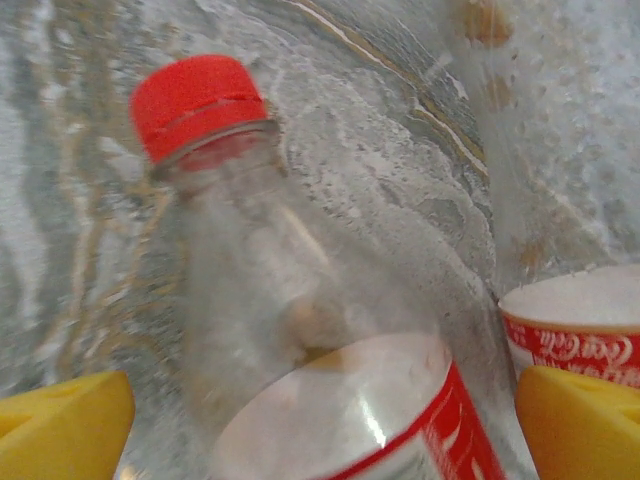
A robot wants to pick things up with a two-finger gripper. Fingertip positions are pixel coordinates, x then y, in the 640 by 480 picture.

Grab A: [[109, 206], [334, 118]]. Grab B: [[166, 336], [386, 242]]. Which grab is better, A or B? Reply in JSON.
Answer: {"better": "A", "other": "misses"}

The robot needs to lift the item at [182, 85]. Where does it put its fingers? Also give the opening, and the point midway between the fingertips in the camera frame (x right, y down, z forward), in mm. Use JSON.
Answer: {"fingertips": [[146, 214], [307, 114]], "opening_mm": 53, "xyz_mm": [-26, -22, 110]}

